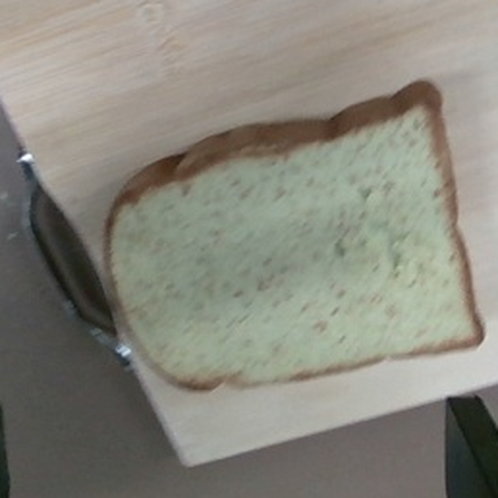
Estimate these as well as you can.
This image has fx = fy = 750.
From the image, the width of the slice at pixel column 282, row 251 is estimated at 5.5 in.
